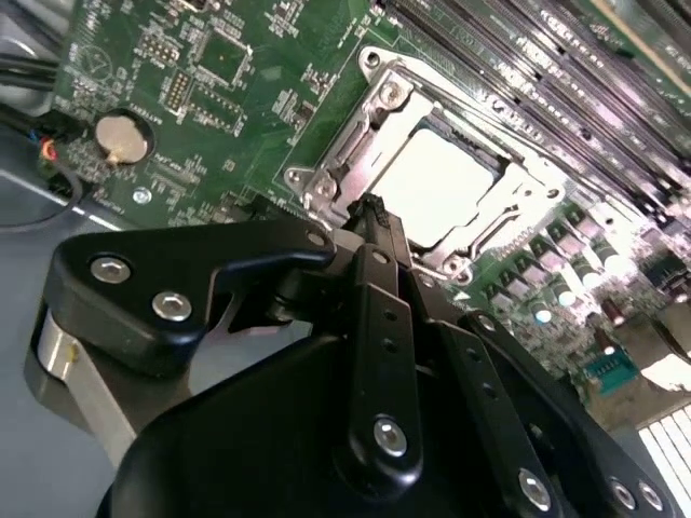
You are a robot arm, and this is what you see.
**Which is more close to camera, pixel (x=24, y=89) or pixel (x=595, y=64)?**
Pixel (x=595, y=64).

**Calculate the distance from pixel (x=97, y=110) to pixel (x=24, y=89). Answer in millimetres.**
41 millimeters.

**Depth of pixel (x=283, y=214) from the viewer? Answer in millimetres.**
192 millimeters.

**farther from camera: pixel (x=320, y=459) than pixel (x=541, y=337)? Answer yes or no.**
No.

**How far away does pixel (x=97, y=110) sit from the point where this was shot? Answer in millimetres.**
170 millimeters.

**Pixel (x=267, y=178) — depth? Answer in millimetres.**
184 millimeters.

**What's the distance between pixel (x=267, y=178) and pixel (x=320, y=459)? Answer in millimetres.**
139 millimeters.

